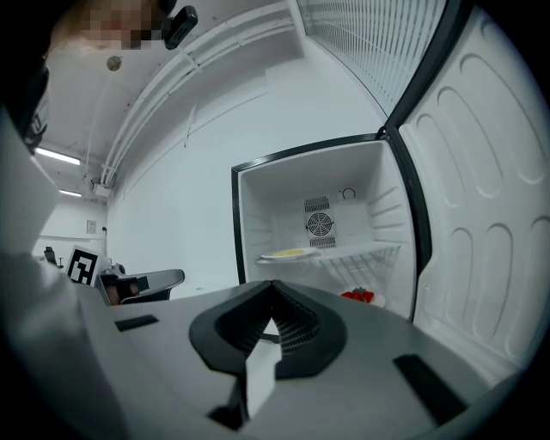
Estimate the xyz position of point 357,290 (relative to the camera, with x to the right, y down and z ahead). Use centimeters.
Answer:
(23.9, 20.6, 30.6)

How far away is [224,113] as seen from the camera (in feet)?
3.054

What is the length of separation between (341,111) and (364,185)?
54.6 centimetres

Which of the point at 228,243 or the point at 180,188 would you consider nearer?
the point at 228,243

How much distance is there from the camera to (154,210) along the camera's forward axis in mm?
1149

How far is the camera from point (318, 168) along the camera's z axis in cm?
32.3

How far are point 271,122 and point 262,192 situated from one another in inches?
24.57

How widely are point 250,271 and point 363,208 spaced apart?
1.372 feet

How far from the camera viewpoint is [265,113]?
2.513 feet

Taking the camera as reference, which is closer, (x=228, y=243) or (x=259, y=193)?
(x=259, y=193)

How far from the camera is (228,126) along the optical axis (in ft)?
2.881

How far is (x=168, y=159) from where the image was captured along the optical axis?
1179mm

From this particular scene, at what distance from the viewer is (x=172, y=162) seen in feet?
3.694

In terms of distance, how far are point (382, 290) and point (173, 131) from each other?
2308 millimetres

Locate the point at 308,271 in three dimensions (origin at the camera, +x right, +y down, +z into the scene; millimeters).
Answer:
(125, 195, 442)

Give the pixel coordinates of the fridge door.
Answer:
(486, 216)

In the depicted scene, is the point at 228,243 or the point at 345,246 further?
the point at 228,243

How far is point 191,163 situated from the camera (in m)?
0.976
